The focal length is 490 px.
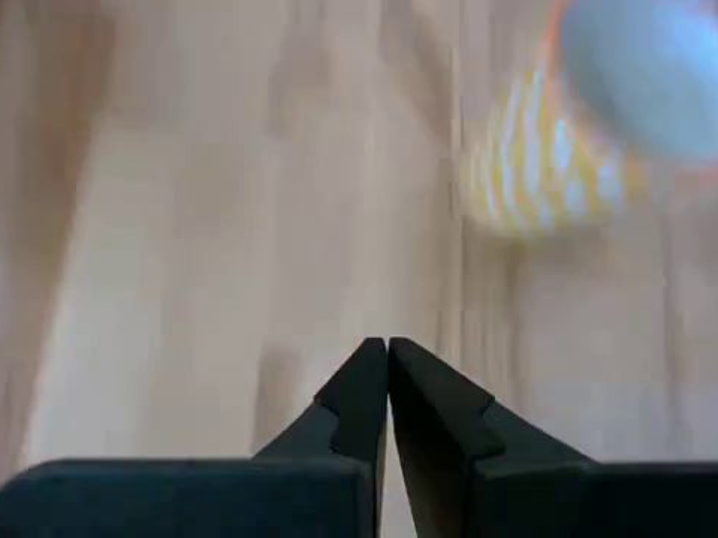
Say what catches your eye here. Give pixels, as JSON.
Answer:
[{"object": "mug", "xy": [579, 142]}]

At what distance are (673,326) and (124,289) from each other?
28.2 cm

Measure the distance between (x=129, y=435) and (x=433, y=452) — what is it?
17.2 centimetres

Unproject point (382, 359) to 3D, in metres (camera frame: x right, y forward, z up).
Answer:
(0.004, 0.092, -0.017)

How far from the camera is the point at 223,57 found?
0.807 feet

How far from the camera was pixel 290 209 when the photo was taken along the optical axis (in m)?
0.236

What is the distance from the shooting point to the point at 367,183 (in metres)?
0.247

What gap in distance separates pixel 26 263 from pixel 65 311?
0.028 metres

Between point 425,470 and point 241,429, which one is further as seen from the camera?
point 241,429

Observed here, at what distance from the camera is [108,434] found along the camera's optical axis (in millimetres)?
198

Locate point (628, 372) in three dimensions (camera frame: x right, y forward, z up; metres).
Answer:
(0.141, 0.255, -0.054)

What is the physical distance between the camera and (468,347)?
24.0 centimetres

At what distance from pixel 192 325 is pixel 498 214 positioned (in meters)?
0.156

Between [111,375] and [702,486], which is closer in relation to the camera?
[702,486]

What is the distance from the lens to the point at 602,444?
243 mm

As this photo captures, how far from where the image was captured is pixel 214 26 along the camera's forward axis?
0.815ft

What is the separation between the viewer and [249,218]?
0.757 feet
